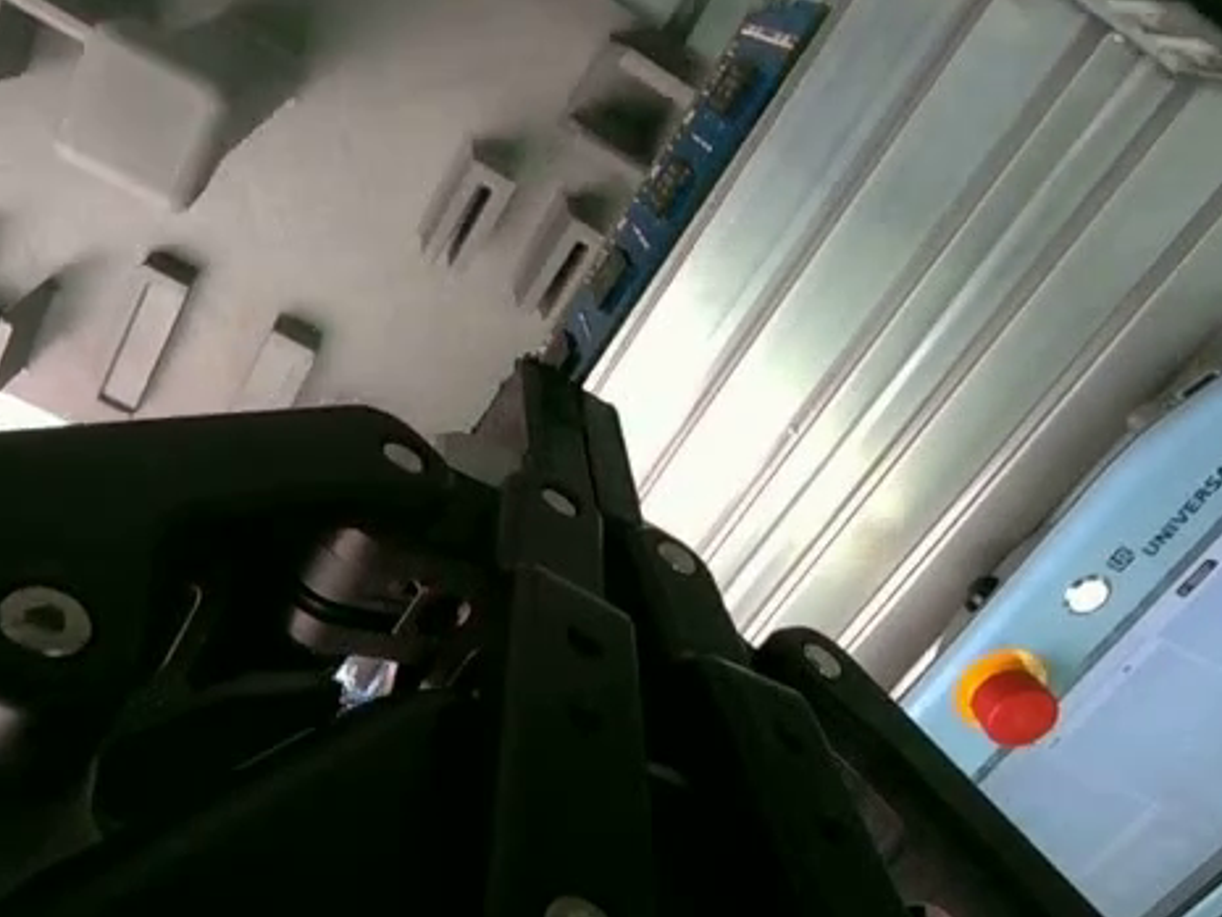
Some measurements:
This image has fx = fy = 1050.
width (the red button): 0.030 metres
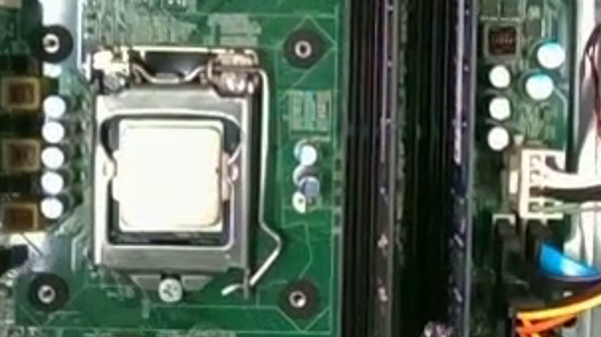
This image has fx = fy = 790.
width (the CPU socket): 0.049 metres
